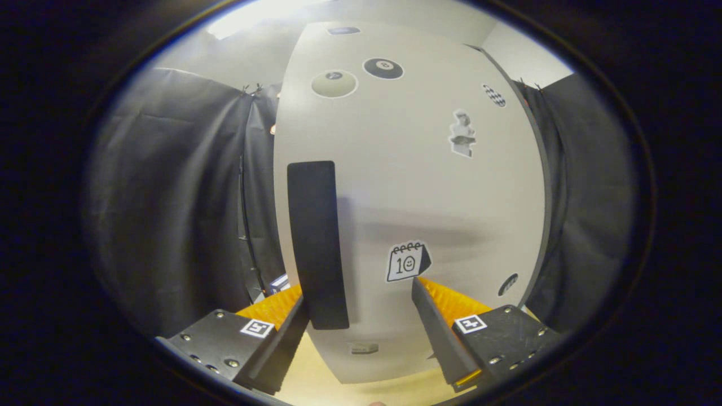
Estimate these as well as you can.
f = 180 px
Query: How far off is the spot at pixel 241,192 from whoever took this picture (millimeters)?
Result: Approx. 705 millimeters
Query: How far off is the spot at pixel 426,286 from whoever took this picture (millimeters)?
Result: Approx. 127 millimeters
Query: How far off is the spot at pixel 255,154 from whoever took this picture (millimeters)?
Result: Approx. 689 millimeters
Query: How far off is the spot at pixel 233,193 from whoever took this picture (millimeters)?
Result: Approx. 683 millimeters
